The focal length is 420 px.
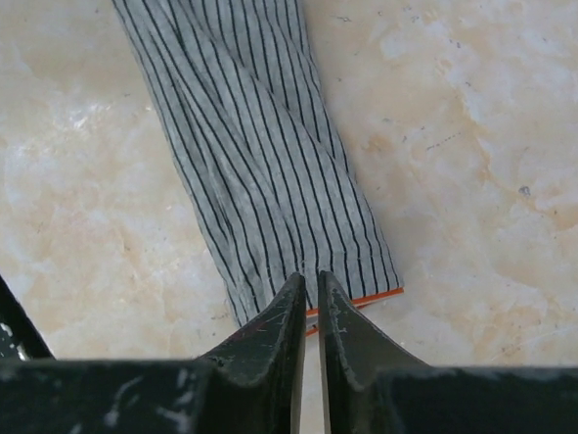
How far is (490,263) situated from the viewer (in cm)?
22.4

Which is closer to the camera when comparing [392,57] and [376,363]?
[376,363]

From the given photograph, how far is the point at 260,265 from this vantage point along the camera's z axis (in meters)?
0.22

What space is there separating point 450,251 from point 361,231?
52mm

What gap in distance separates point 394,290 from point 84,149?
7.18 inches

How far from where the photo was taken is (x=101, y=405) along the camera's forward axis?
0.03 m

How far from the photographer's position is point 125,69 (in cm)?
23.6

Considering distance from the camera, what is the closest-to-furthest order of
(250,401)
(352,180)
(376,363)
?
(250,401)
(376,363)
(352,180)

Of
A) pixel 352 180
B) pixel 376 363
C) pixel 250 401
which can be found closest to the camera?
pixel 250 401

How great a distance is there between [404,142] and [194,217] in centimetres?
12.1

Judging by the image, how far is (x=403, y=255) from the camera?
0.742 feet

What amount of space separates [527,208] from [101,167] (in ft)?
0.77

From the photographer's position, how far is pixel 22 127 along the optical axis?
23.8 centimetres

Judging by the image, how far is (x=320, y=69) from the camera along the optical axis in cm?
23.0

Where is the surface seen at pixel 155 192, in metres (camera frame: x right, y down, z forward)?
(-0.071, -0.013, 0.234)

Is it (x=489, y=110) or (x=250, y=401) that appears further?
(x=489, y=110)

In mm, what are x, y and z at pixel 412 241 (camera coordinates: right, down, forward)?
(67, 13, 226)

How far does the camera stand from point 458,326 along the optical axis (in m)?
0.22

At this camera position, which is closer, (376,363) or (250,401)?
(250,401)

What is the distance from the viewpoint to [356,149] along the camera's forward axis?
0.23 m

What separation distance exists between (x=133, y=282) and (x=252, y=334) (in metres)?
0.16

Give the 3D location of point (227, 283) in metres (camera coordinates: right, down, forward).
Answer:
(-0.032, 0.035, 0.226)
